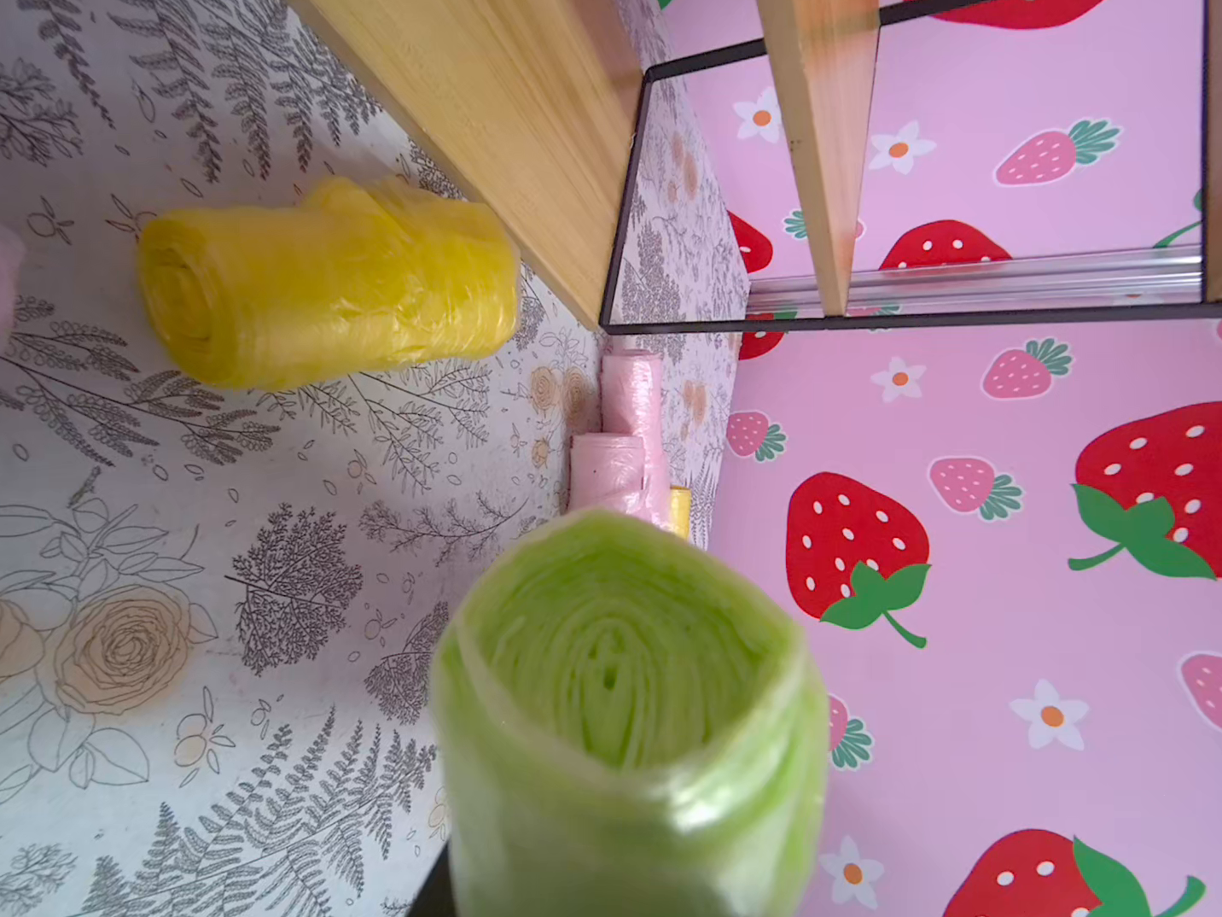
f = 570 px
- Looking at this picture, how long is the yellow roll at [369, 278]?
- 14.3 cm
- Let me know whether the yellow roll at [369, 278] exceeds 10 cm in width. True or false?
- false
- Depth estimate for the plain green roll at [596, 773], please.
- 8.3 cm
